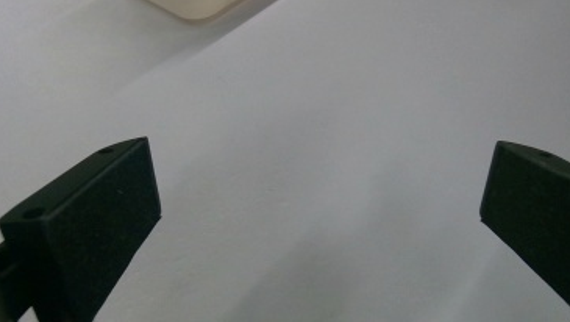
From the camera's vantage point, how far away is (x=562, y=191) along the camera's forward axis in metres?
0.070

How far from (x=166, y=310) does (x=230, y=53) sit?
16.5cm

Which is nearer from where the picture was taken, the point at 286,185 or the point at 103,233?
the point at 103,233

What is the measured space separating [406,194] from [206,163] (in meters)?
0.103

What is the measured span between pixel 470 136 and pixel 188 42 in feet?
0.645

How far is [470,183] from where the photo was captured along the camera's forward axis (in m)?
0.158

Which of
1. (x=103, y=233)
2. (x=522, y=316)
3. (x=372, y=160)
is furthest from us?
(x=372, y=160)

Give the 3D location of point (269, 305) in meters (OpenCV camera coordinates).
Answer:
(-0.006, 0.059, 0.138)

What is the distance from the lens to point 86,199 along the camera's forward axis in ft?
0.225

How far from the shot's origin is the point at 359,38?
22.9 centimetres

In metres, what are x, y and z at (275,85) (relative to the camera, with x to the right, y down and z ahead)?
(-0.006, -0.047, 0.211)

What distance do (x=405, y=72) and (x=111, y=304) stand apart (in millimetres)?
196

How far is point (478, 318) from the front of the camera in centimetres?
12.6

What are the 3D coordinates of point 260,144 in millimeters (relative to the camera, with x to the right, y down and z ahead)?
(-13, -9, 186)

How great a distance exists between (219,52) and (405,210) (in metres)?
0.163

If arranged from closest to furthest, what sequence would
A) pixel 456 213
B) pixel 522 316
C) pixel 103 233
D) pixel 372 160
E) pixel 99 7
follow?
pixel 103 233 → pixel 522 316 → pixel 456 213 → pixel 372 160 → pixel 99 7

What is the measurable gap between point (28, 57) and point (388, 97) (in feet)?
0.871

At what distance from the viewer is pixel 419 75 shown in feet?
0.664

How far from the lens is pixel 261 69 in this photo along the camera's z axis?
221 millimetres

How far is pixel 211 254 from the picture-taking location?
15.4 centimetres

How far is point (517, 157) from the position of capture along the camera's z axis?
0.081 m

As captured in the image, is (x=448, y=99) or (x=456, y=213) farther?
(x=448, y=99)

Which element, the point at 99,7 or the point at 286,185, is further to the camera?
the point at 99,7
